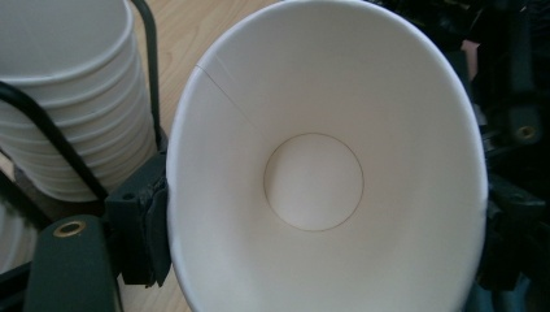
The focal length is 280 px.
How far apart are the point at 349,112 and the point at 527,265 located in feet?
0.224

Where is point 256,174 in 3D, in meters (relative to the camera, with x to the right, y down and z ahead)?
(-0.009, 0.009, 0.132)

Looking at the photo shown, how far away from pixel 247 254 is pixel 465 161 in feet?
0.232

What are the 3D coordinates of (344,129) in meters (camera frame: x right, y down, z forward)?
(0.030, -0.012, 0.122)

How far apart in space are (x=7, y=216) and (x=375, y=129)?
160 millimetres

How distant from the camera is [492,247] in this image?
6.8cm

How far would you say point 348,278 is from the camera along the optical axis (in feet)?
0.306

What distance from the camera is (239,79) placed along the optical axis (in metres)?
0.090

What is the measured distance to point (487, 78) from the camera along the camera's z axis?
130 millimetres

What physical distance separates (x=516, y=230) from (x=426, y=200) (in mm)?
22

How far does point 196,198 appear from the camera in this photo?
0.085m

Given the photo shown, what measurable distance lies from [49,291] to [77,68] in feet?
0.351

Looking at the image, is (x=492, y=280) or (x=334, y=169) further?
(x=334, y=169)

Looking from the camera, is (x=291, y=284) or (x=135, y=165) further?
(x=135, y=165)

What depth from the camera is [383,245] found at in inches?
3.70

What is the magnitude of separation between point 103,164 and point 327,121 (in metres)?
0.140

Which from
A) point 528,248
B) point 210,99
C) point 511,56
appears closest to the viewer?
point 528,248

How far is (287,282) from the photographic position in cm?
9.3

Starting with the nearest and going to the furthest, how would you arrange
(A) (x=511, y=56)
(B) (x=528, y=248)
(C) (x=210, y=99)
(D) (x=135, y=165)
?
(B) (x=528, y=248) < (C) (x=210, y=99) < (A) (x=511, y=56) < (D) (x=135, y=165)

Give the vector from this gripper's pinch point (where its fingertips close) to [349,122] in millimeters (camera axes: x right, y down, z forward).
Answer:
(21, -21, 2)

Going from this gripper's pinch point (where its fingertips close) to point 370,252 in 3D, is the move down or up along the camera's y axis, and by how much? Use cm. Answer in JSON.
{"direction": "down", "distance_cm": 2.6}

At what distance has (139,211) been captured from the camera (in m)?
0.065

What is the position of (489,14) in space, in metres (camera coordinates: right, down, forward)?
(0.095, -0.063, 0.124)

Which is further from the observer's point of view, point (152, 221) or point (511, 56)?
point (511, 56)

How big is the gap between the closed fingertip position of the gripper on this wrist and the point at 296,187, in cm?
2.9

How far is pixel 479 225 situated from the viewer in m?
0.069

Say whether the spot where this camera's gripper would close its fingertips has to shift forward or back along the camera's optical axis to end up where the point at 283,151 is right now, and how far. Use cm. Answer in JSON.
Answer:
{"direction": "forward", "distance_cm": 2.9}
